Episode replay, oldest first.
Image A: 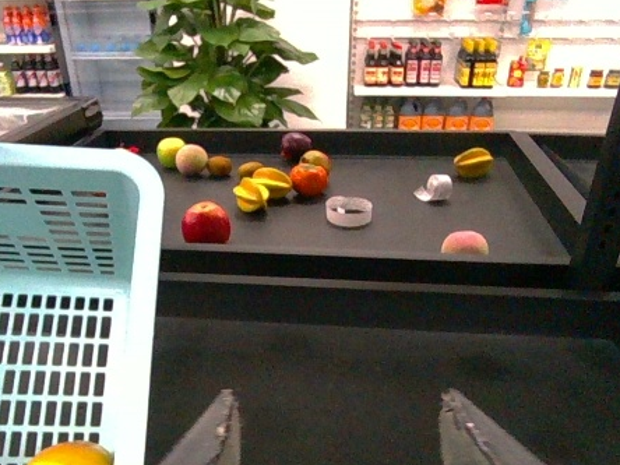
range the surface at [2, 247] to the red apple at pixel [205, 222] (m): 0.562
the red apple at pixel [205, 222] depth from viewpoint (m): 1.038
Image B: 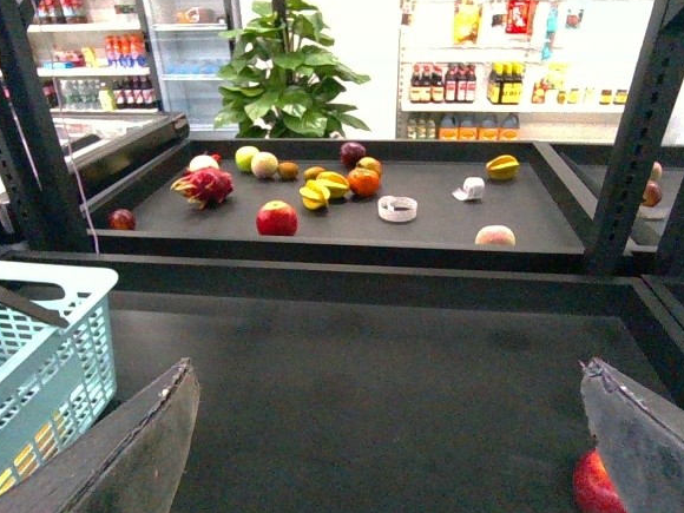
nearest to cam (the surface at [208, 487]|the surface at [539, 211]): surface at [208, 487]
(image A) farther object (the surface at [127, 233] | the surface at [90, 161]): surface at [127, 233]
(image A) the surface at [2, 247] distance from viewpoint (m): 0.483
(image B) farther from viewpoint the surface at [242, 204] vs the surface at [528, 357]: surface at [242, 204]
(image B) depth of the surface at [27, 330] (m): 0.553
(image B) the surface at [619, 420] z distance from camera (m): 0.085
